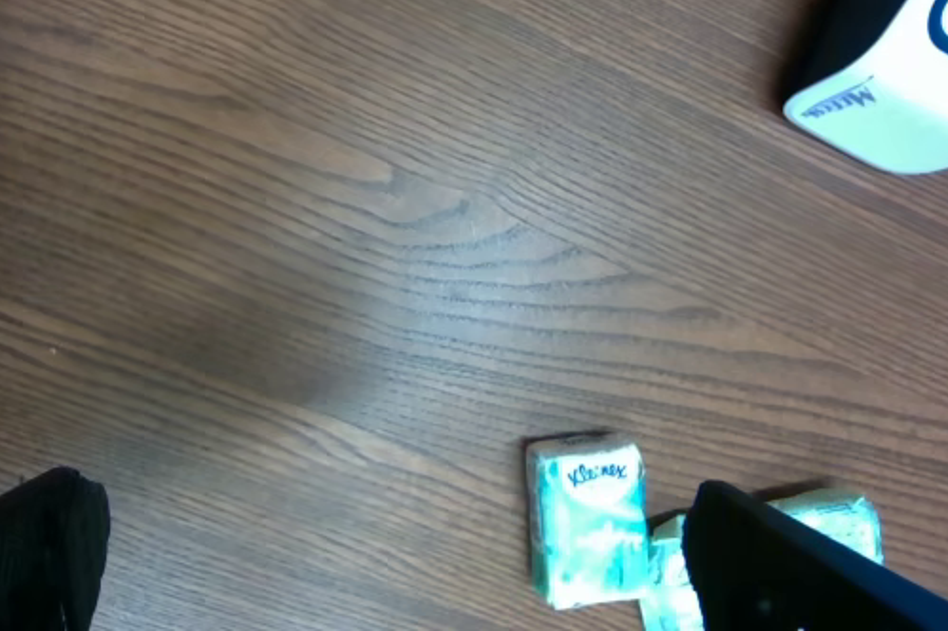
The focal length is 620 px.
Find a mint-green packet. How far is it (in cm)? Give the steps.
Position in the image: (584, 468)
Opposite edges: (531, 524), (645, 518)
Size in the image = √((645 − 531)² + (524 − 518)²) = 114 px
Real size ≈ 5.2 cm
Depth = focal length × real size / size in the image = 620 × 5.2 / 114 = 28.3 cm
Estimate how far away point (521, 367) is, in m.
0.307
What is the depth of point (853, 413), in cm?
33.6
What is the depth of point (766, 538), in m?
0.077
